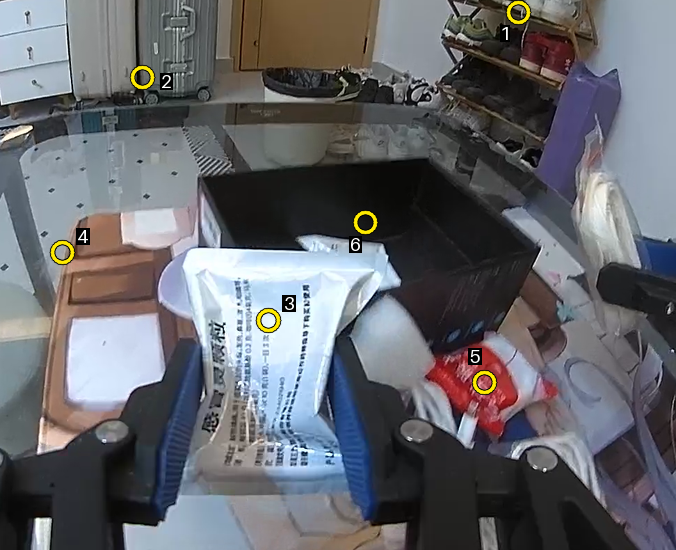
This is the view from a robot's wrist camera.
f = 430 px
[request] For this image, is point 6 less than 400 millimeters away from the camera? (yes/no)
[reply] yes
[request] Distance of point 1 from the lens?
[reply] 1285 millimeters
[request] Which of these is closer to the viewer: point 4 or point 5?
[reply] point 5
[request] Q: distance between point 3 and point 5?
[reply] 150 millimeters
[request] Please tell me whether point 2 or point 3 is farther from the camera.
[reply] point 2
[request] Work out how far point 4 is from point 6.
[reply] 231 millimeters
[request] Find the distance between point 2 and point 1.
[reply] 1601 millimeters
